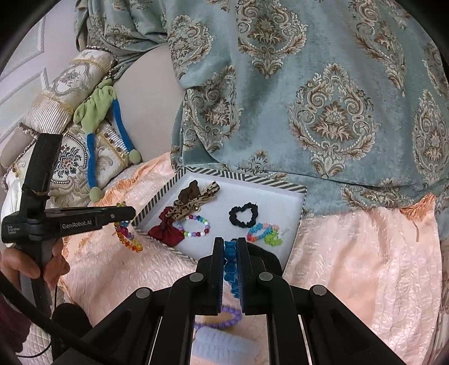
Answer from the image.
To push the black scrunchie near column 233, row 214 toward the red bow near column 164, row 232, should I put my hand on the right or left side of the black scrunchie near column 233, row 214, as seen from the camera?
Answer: Right.
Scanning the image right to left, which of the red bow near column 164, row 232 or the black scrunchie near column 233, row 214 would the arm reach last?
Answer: The red bow.
